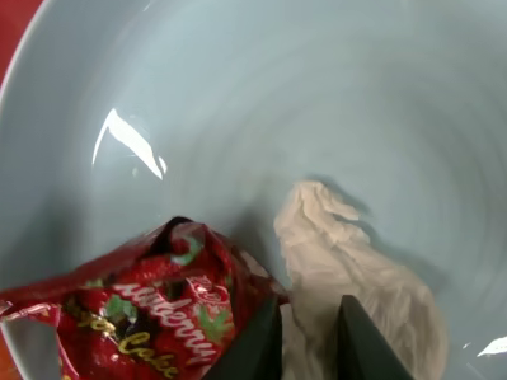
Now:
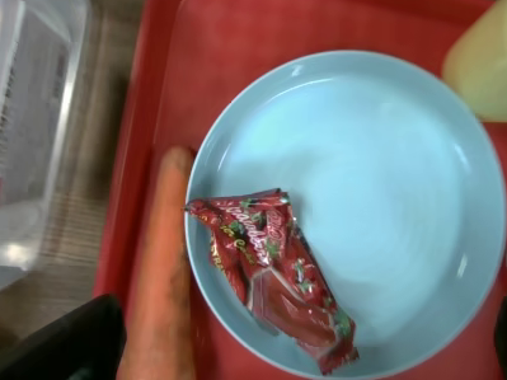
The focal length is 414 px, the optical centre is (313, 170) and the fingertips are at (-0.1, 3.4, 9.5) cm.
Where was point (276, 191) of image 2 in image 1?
[181, 228]
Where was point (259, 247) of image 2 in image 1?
[188, 328]
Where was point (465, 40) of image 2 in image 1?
out of view
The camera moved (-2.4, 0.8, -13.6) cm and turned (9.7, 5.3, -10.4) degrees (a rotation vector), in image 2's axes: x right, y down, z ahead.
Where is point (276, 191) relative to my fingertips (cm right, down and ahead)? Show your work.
Same point in image 1: (181, 228)
Lens distortion: small
With the camera's turn undone = (181, 228) rotated by (-9.7, -5.3, 10.4) degrees = (116, 274)
Parallax in x = 116 - 276 = -160 px
Pixels from centre = 116 - 313 = -197 px
Depth = (focal length × move right - pixels from centre × move ahead) / parallax = (414 × (-2.4) - (-197) × (-13.6)) / (-160) = (-993.6 - 2679.2) / (-160) = -3672.8 / (-160) = 23.0 cm
Right of the camera = (x - centre x) × depth / focal length = (276 - 313) × 23.0 / 414 = -2.1 cm
Down from the camera = (y - centre y) × depth / focal length = (191 - 170) × 23.0 / 414 = 1.2 cm
From the fingertips = (right, down, depth) - fingertips = (-2.1, 1.2, 23.0) - (-0.1, 3.4, 9.5) = (-2.0, -2.2, 13.5) cm
If I closed now, would that point be between the fingertips? no
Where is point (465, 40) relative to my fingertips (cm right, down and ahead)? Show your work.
Same point in image 1: out of view, so can't triangulate
Depth by eye ≈ 23.2 cm
Right of the camera = (x - centre x) × depth / focal length = (465 - 313) × 23.2 / 414 = 8.5 cm
Down from the camera = (y - centre y) × depth / focal length = (40 - 170) × 23.2 / 414 = -7.3 cm
From the fingertips = (right, down, depth) - fingertips = (8.5, -7.3, 23.2) - (-0.1, 3.4, 9.5) = (8.6, -10.7, 13.7) cm
If I closed now, would that point be between the fingertips? no
